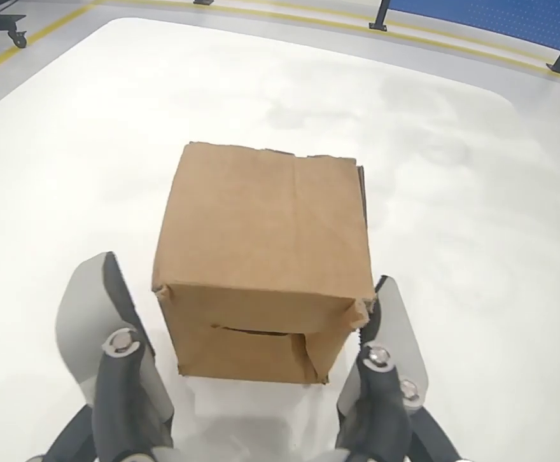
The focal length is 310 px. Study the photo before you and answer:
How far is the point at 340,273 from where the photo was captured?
103mm

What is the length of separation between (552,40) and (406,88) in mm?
3133

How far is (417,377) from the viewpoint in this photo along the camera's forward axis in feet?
0.278

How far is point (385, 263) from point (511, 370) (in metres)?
0.100

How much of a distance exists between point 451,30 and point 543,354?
10.460ft

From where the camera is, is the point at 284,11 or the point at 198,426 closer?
the point at 198,426

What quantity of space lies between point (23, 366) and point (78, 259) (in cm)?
7.1

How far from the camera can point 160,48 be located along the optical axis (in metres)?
0.411

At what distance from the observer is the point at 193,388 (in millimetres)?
142

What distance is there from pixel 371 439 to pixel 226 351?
0.241 feet

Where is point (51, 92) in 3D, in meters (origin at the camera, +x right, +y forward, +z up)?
(-0.237, 0.308, 0.146)

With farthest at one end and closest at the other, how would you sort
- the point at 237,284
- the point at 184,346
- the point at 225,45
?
the point at 225,45 > the point at 184,346 > the point at 237,284

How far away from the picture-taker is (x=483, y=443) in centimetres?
14.8

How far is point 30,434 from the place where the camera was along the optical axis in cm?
11.3

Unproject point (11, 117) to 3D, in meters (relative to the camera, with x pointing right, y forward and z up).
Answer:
(-0.252, 0.272, 0.110)

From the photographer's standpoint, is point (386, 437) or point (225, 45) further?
point (225, 45)

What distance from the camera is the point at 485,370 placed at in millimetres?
179

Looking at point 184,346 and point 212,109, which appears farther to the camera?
point 212,109

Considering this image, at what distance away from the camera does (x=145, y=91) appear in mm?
334

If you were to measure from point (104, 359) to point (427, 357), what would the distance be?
17.7cm

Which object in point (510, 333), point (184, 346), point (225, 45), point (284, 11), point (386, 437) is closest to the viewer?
point (386, 437)

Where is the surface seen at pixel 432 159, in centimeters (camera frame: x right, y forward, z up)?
(15.2, 32.7, 7.1)

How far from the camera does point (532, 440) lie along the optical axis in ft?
0.503
